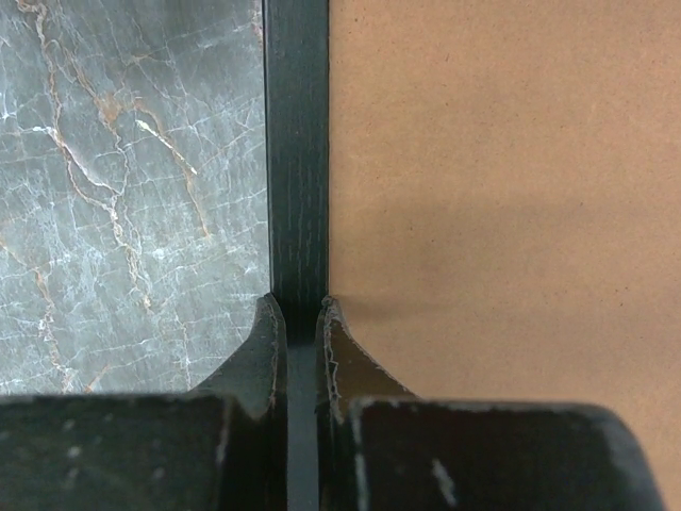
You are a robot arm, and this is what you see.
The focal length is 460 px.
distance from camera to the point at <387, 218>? ~15.3 cm.
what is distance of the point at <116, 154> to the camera ~19.4 cm.
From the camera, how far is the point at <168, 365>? ~21.9 cm.
